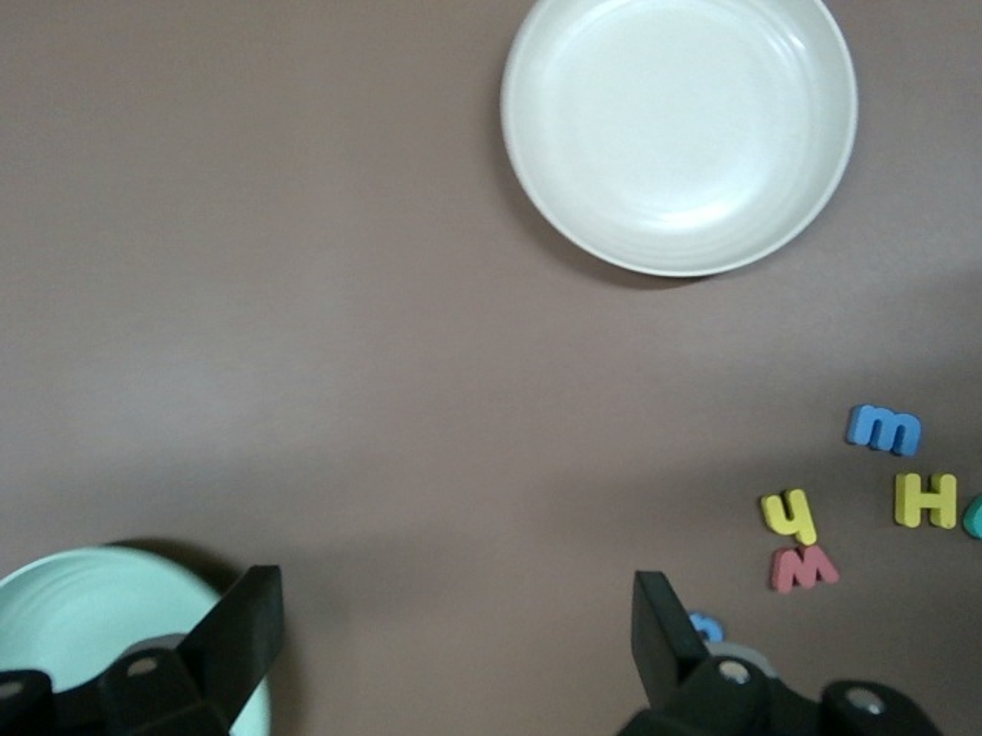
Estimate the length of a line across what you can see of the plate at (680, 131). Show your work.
Real span: about 19.7 cm
Edge pixels: (505, 138), (853, 138)
Span in pixels = 853 - 505 = 348 px
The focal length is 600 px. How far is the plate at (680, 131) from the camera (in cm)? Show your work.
Depth = focal length * real span / span in pixels = 600 * 19.7 / 348 = 34.0 cm
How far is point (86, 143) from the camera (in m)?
0.38
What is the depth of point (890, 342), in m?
0.36
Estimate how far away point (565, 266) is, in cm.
36.4
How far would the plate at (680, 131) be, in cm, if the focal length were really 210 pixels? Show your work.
Depth = focal length * real span / span in pixels = 210 * 19.7 / 348 = 11.9 cm
